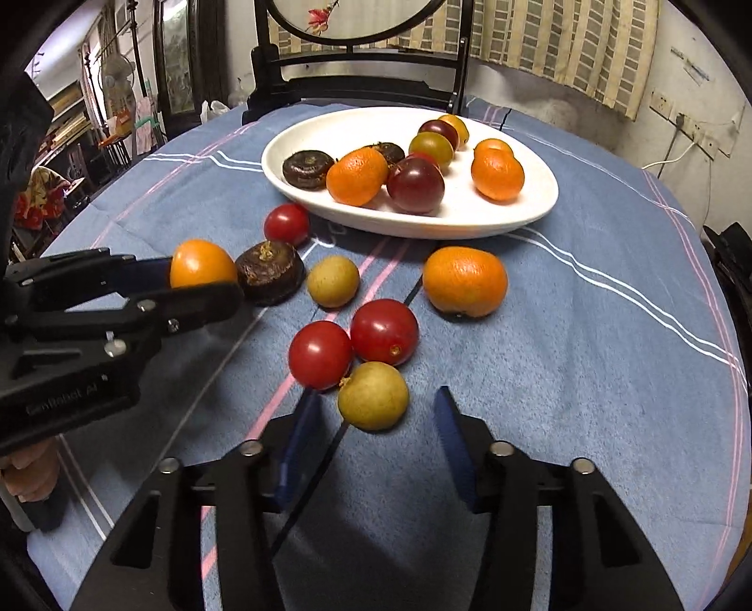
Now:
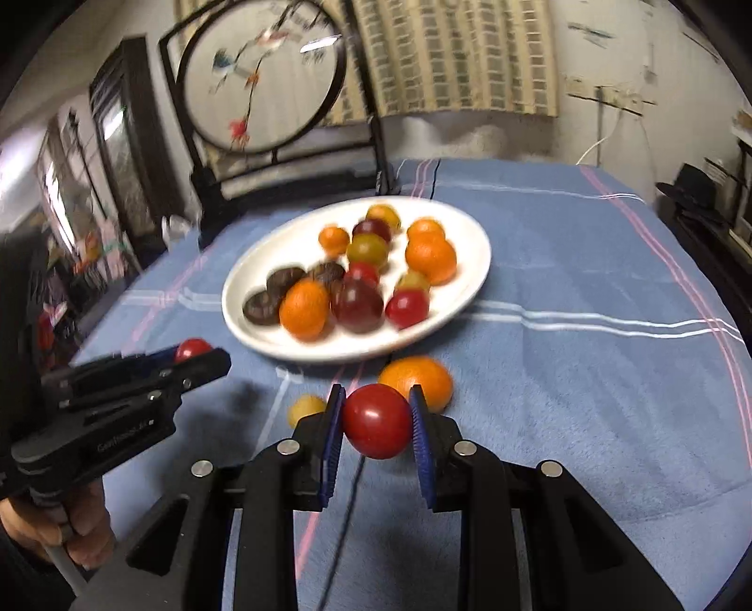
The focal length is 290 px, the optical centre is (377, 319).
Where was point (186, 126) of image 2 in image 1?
[261, 5]
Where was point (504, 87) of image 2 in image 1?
[591, 73]
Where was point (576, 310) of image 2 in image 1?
[623, 280]
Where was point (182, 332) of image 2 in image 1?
[207, 187]
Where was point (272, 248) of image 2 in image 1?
[329, 123]
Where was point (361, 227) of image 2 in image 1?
[429, 127]
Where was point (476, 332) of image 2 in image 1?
[528, 255]
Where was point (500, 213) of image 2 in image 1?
[563, 171]
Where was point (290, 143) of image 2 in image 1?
[369, 43]
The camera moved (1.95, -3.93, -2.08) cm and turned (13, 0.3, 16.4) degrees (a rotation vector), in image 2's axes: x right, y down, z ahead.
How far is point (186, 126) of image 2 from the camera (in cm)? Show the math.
Match in image 1: (261, 5)
Lens distortion: too large to triangulate
Depth ~ 34.0 cm
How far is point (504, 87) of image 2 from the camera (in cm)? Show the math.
Match in image 1: (591, 73)
Lens distortion: too large to triangulate
Depth ~ 57.5 cm
